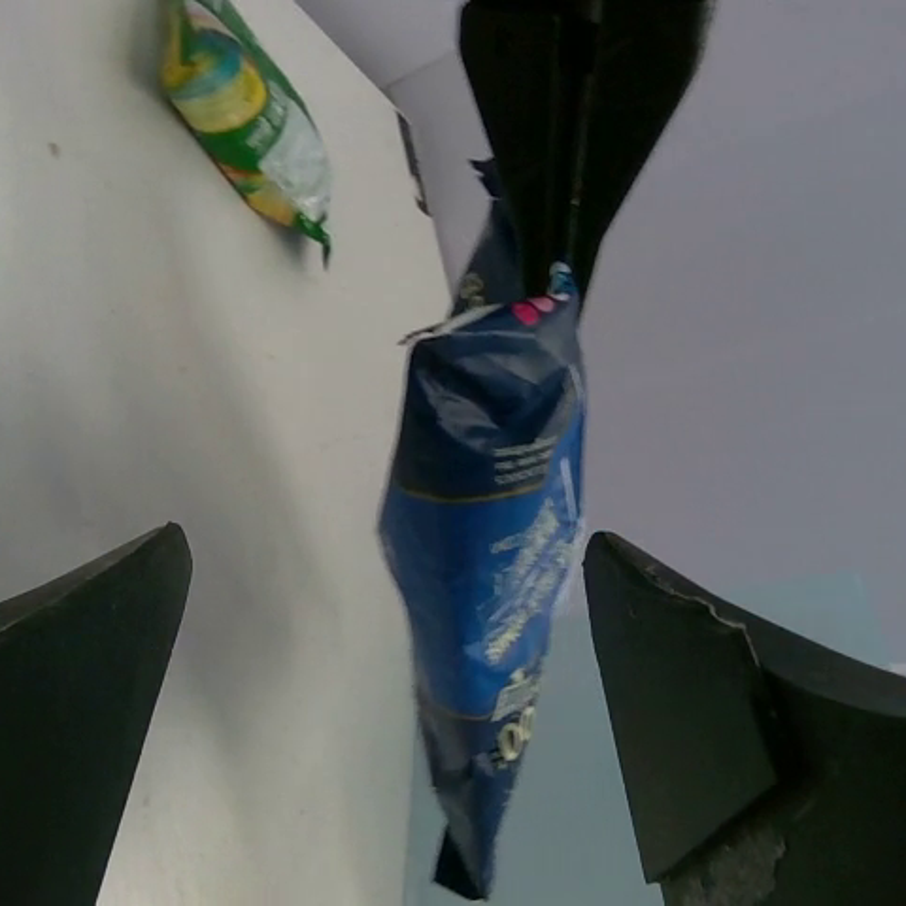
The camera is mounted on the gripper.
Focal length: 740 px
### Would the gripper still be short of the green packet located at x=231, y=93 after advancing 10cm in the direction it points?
yes

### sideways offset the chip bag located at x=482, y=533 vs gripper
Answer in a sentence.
Measured left/right from the fingertips, the chip bag located at x=482, y=533 sits 0.022m to the right.

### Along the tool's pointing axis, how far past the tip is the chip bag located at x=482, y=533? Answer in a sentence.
The approach depth from the fingertips to the chip bag located at x=482, y=533 is about 0.013m.

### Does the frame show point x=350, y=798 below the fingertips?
Yes.

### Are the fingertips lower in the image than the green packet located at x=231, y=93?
Yes.

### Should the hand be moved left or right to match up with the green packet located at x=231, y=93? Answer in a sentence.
In this image, the green packet located at x=231, y=93 sits on the gripper's left.

